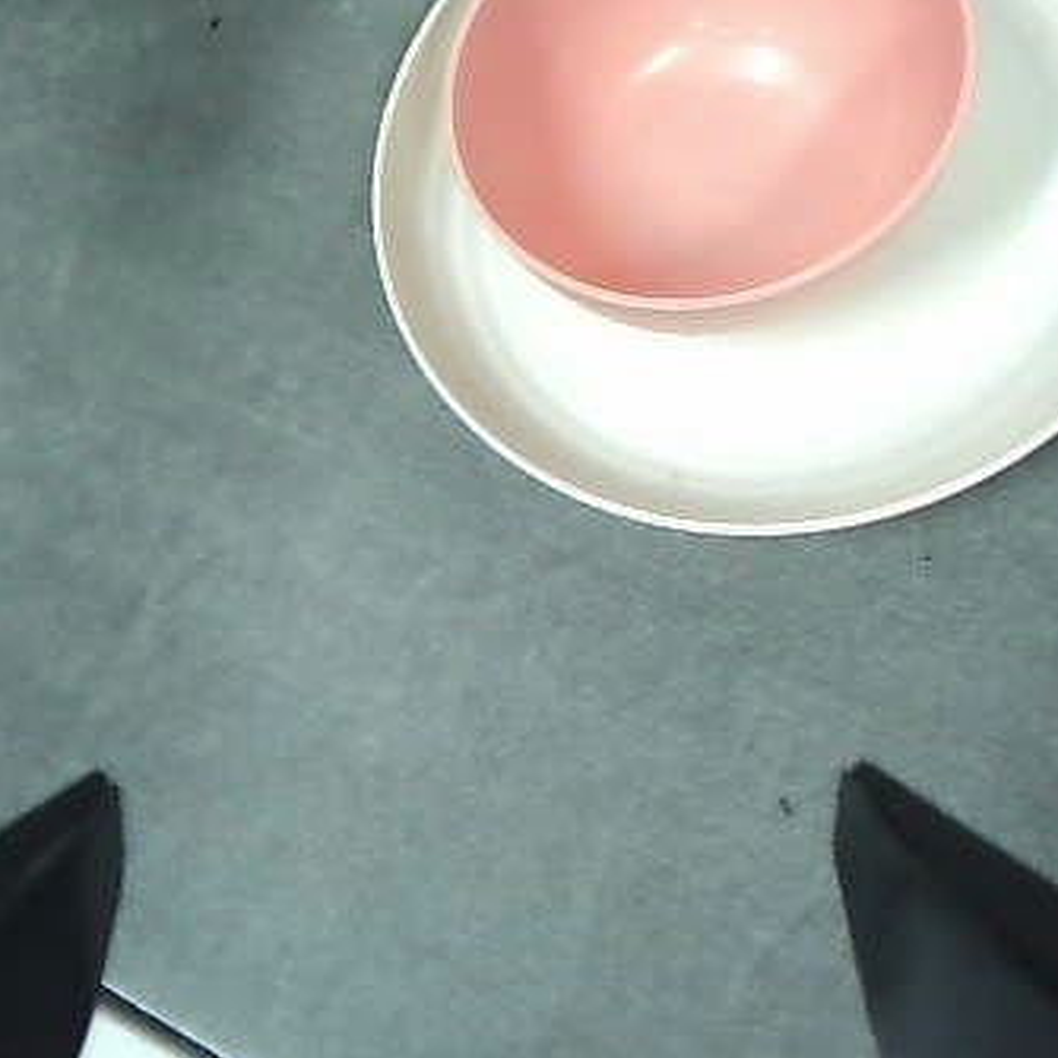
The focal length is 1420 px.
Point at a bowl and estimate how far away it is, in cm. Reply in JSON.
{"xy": [714, 64], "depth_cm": 39.8}
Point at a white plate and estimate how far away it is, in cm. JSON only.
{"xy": [847, 400], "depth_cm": 35.7}
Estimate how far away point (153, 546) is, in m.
0.397
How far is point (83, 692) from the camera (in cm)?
38.8
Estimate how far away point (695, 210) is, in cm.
38.5
